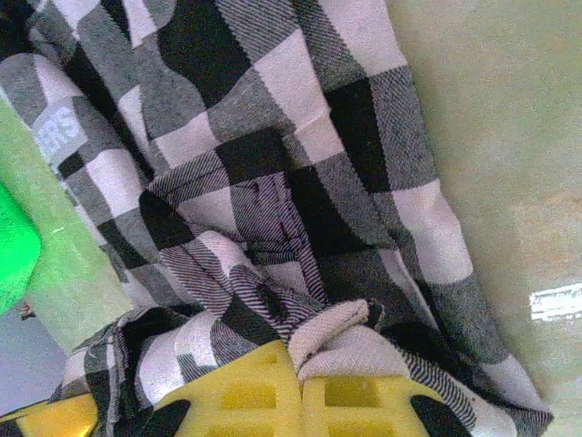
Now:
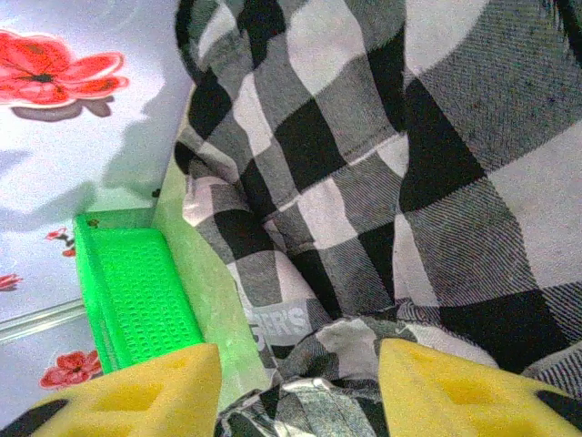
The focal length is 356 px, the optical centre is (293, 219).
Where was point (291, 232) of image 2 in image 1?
[56, 36]
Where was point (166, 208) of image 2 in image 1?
out of view
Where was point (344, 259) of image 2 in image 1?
[101, 41]
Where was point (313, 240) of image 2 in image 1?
[73, 33]
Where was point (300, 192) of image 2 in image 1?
out of view
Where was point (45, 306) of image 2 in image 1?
out of view
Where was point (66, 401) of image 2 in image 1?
on the gripper
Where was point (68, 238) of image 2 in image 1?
out of view
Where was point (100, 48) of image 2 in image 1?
out of view
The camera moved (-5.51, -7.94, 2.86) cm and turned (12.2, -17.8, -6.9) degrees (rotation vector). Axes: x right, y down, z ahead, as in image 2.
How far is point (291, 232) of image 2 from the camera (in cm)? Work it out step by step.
In image 1: (56, 36)
Lens distortion: small
Corrected for the turn = (56, 36) rotated by (-12.2, 17.8, 6.9) degrees = (218, 124)
Shift in y = 124 - 232 = -108 px
Pixels from centre = 124 - 219 = -95 px
Depth = (focal length * move down - pixels from centre * move ahead) / shift = (356 * (-7.94) - (-95) * 2.86) / (-108) = (-2826.64 - (-271.7)) / (-108) = -2554.94 / (-108) = 23.7 cm
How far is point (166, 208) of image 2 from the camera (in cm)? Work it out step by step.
In image 1: out of view, so can't triangulate
Estimated depth ≈ 44.2 cm
